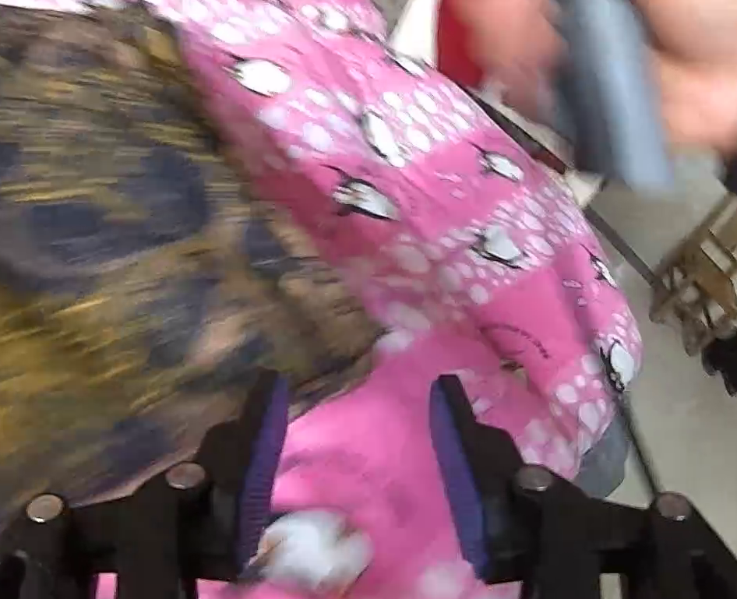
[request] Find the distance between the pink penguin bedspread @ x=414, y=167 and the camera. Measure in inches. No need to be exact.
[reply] Around 15 in.
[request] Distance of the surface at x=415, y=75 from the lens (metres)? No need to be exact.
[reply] That's 0.43 m.
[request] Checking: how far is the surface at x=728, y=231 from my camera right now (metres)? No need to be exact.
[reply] Somewhere near 1.42 m.
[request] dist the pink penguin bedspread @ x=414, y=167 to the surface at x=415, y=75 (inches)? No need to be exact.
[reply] About 5 in apart.
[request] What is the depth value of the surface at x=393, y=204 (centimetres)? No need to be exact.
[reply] 32 cm from the camera.
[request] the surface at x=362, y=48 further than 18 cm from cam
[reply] Yes.
